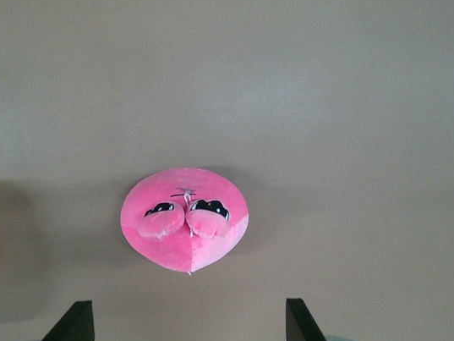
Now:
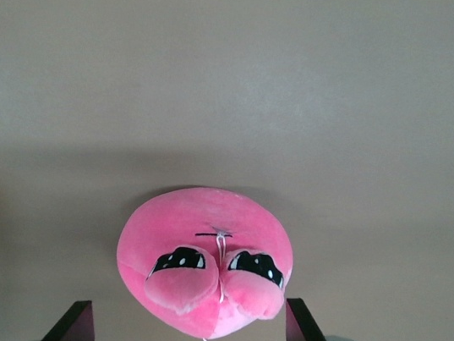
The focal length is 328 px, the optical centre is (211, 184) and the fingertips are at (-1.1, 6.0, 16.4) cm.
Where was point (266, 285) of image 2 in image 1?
[214, 216]
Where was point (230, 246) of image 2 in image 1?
[193, 199]
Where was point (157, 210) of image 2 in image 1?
[144, 185]
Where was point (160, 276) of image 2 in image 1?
[146, 219]
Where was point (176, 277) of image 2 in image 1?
[155, 216]
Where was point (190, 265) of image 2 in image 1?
[164, 209]
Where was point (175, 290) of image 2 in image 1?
[155, 224]
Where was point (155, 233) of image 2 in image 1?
[143, 200]
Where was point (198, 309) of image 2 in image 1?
[176, 243]
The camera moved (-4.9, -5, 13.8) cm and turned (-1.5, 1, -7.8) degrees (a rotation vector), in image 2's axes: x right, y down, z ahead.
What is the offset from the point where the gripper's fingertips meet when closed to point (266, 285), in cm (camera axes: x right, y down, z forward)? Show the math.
In image 1: (214, 216)
Lens distortion: small
Corrected for the turn = (214, 216) rotated by (1.5, -1, 7.8) degrees = (205, 207)
Disparity in y = 207 - 285 = -78 px
Pixels from centre = 207 - 184 = 23 px
Depth = (focal length * move down - pixels from centre * move ahead) / disparity = (328 * (-5) - 23 * 13.8) / (-78) = (-1640 - 317.4) / (-78) = -1957.4 / (-78) = 25.1 cm
Right of the camera = (x - centre x) * depth / focal length = (266 - 211) * 25.1 / 328 = 4.2 cm
Down from the camera = (y - centre y) * depth / focal length = (285 - 184) * 25.1 / 328 = 7.7 cm
Offset = (right, down, depth) - fingertips = (4.2, 7.7, 25.1) - (-1.1, 6.0, 16.4) = (5.3, 1.7, 8.7) cm
Between the fingers? no
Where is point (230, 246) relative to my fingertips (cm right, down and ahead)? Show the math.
In image 1: (193, 199)
Lens distortion: small
Corrected for the turn = (193, 199) rotated by (1.5, -1, 7.8) degrees = (186, 187)
Disparity in y = 187 - 246 = -59 px
Pixels from centre = 187 - 184 = 3 px
Depth = (focal length * move down - pixels from centre * move ahead) / disparity = (328 * (-5) - 3 * 13.8) / (-59) = (-1640 - 41.4) / (-59) = -1681.4 / (-59) = 28.5 cm
Right of the camera = (x - centre x) * depth / focal length = (230 - 211) * 28.5 / 328 = 1.7 cm
Down from the camera = (y - centre y) * depth / focal length = (246 - 184) * 28.5 / 328 = 5.4 cm
Offset = (right, down, depth) - fingertips = (1.7, 5.4, 28.5) - (-1.1, 6.0, 16.4) = (2.8, -0.6, 12.1) cm
Between the fingers? no
